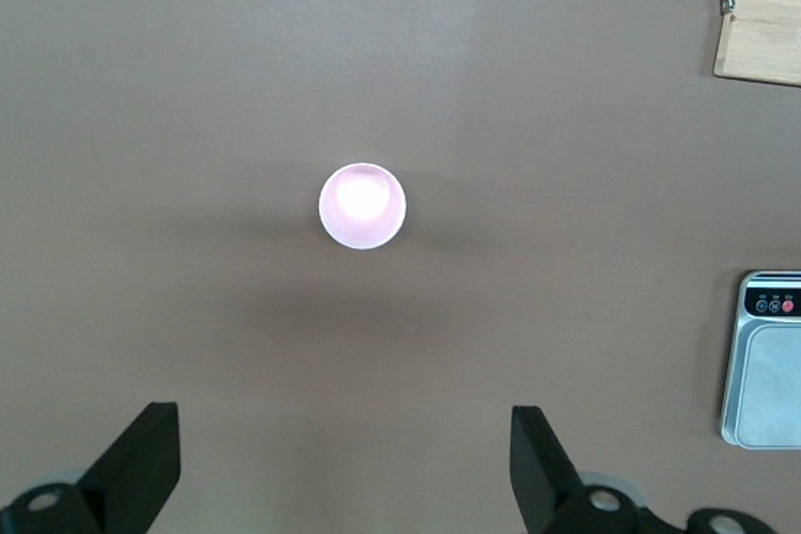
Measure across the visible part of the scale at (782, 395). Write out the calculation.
Real span ≈ 20.1 cm
Edge pixels: (782, 272), (782, 449)
Apparent span = 449 - 272 = 177 px
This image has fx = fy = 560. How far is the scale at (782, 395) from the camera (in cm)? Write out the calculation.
Distance = focal length · real span / apparent span = 560 · 20.1 / 177 = 63.6 cm
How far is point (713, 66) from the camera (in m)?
0.563
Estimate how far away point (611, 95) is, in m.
0.563
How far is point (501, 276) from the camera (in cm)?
59.2
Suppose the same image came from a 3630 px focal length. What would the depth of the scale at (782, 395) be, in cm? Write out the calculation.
Distance = focal length · real span / apparent span = 3630 · 20.1 / 177 = 412.2 cm
